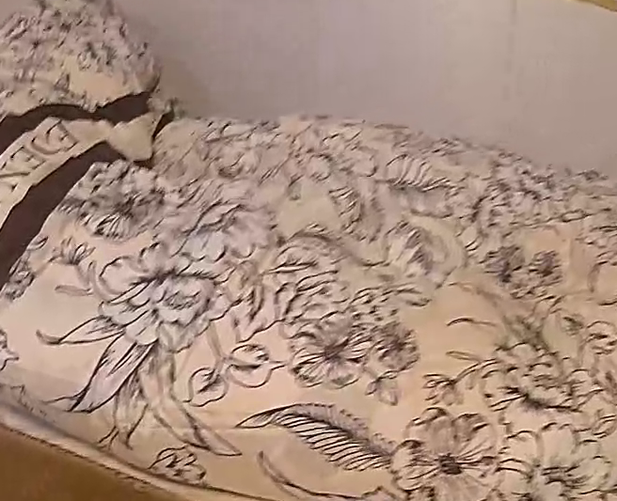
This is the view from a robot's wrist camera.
I'm trying to figure out if the spot at (118, 477) or the spot at (302, 387) is closer to the camera. Which?
the spot at (118, 477)
How far does the spot at (369, 86) lie from the point of view of this shot?
It's 1.125 m away.
Tell me which of the spot at (144, 68) and the spot at (576, 227) sits nearer to the lens.
The spot at (576, 227) is in front.
How far do you reckon the spot at (576, 227) is from the spot at (369, 86)?
I'd say 0.565 m.
At what distance from the camera does the spot at (86, 90) appear?
The depth is 0.731 m.
